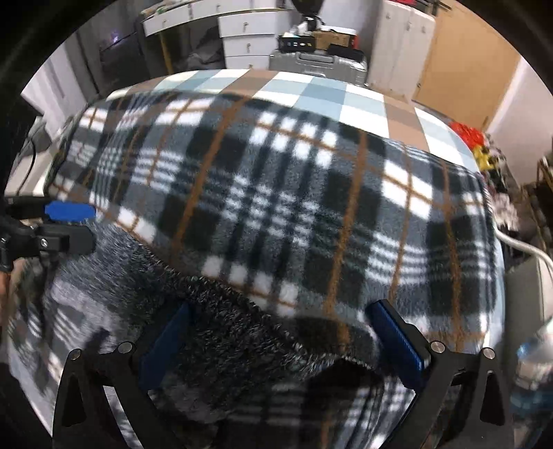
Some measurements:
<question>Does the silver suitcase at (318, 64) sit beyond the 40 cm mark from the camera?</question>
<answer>yes</answer>
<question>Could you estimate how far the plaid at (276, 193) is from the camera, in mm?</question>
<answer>115 mm</answer>
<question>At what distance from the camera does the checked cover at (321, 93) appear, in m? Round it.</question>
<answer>0.25 m</answer>
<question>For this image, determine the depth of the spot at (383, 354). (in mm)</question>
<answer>87 mm</answer>
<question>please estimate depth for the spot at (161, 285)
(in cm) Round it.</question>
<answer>10 cm</answer>
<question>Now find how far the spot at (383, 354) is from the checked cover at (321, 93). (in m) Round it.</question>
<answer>0.32 m</answer>
